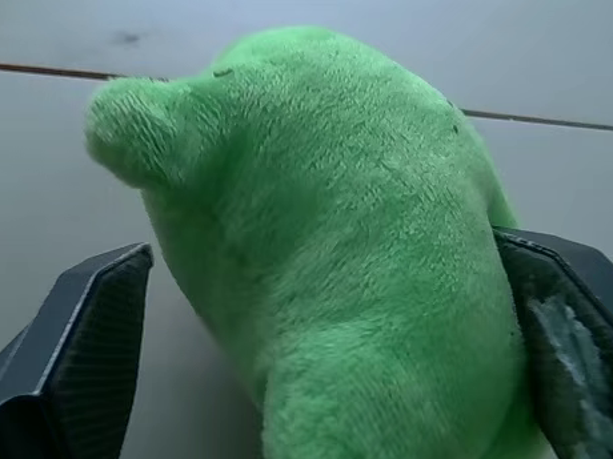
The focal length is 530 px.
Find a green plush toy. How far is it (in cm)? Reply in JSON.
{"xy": [359, 276], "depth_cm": 7.7}
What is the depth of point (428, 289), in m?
0.075
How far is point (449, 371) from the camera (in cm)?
7.3
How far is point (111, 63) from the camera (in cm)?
15.9
